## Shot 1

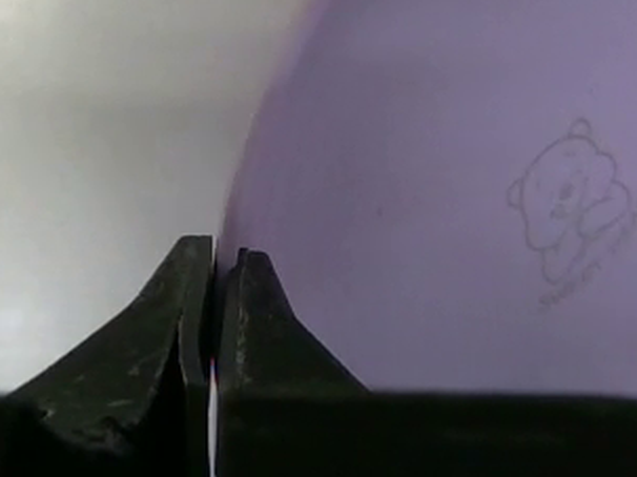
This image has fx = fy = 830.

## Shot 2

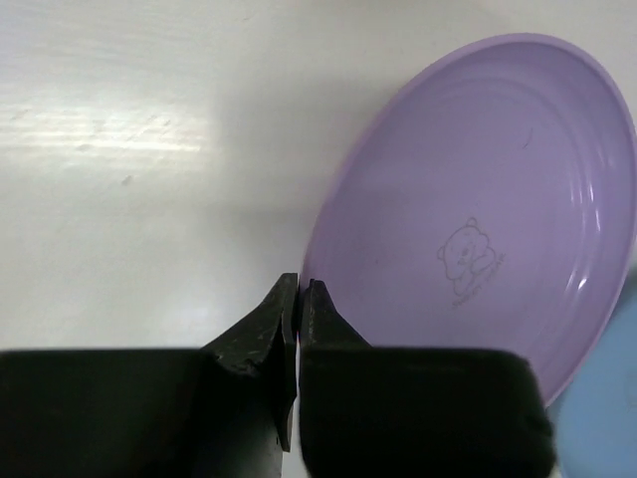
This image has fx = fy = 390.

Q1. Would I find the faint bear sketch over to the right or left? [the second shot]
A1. Right.

